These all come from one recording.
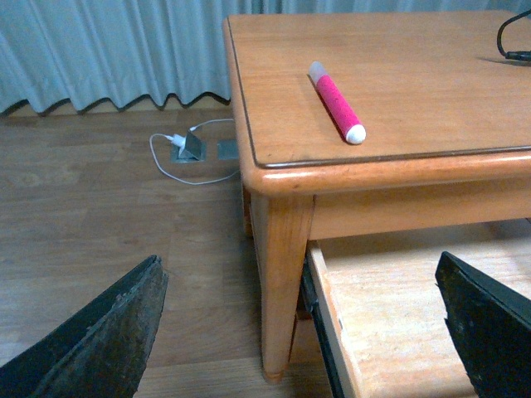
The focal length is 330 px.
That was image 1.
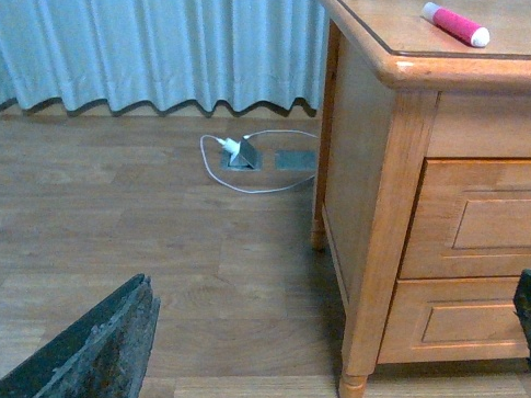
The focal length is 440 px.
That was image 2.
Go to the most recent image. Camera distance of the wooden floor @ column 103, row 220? ~102.8 cm.
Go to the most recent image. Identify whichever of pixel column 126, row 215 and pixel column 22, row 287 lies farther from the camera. Pixel column 126, row 215.
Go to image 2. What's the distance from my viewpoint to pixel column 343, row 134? ~61.1 cm.
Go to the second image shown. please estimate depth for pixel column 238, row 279 ~87.3 cm.
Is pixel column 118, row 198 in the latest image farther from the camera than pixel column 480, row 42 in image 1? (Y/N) Y.
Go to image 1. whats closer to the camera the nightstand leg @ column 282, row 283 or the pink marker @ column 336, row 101 The pink marker.
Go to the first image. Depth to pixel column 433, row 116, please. ~29.2 cm.
